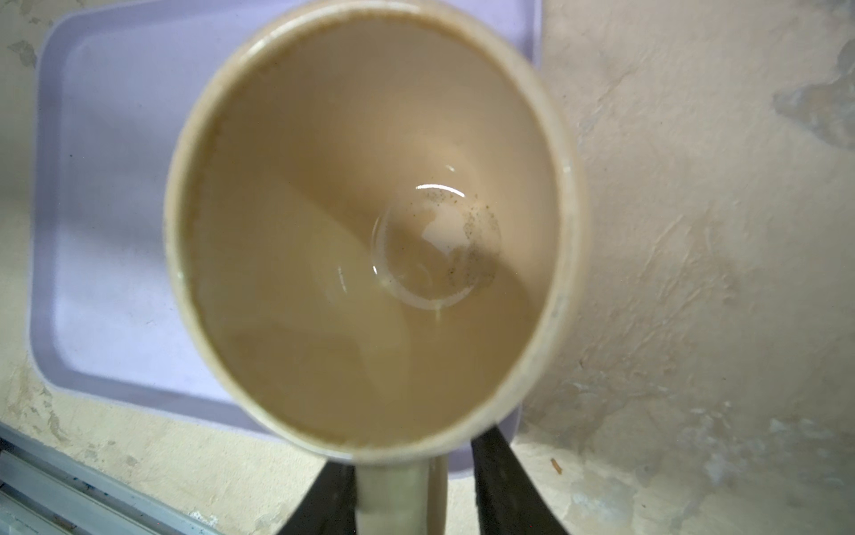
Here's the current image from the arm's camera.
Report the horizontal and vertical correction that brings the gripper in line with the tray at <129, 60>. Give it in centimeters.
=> Move the gripper 18.2 centimetres left and 10.9 centimetres up.
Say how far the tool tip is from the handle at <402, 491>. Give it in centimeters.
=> Close to 3.0 centimetres.
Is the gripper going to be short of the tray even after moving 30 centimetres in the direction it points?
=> Nope
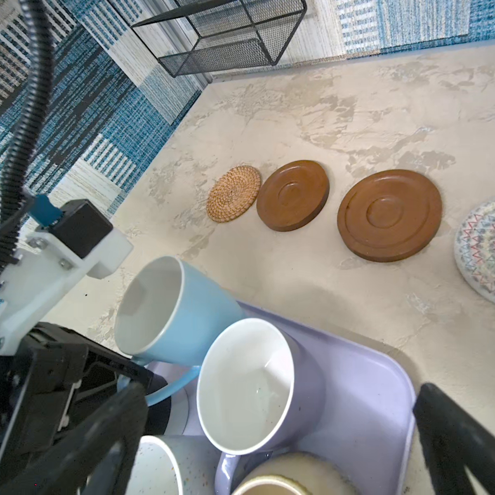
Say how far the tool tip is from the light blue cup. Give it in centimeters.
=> Close to 14.8 centimetres.
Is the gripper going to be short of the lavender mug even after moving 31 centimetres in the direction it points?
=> Nope
